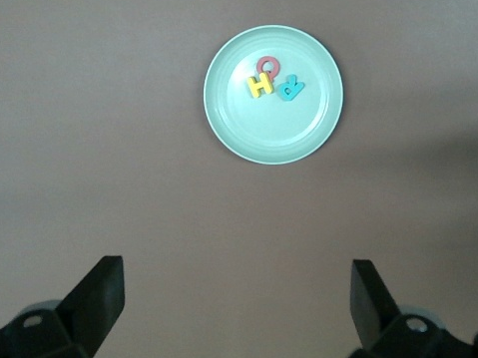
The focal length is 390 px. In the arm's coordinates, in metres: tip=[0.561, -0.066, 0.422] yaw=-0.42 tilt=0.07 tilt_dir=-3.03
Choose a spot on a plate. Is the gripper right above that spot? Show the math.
Plate: at (280, 126)
Spot straight below the gripper: (273, 139)
Offset right in the image ≈ 0.011 m
Offset up in the image ≈ 0.019 m
Image right, in the arm's axes = (cos(yaw), sin(yaw)) = (cos(-0.42), sin(-0.42)) = (0.913, -0.408)
Image up, in the arm's axes = (-sin(yaw), cos(yaw)) = (0.408, 0.913)
Move = offset right × image right + offset up × image up = 0.011 × (0.913, -0.408) + 0.019 × (0.408, 0.913) = (0.018, 0.013) m
New position = tip + move = (0.561, -0.066) + (0.018, 0.013) = (0.579, -0.053) m
Length of the move = √(0.018² + 0.013²) = 0.022 m
Lined up (within 0.02 m)? 0.022 ≥ 0.02, so no
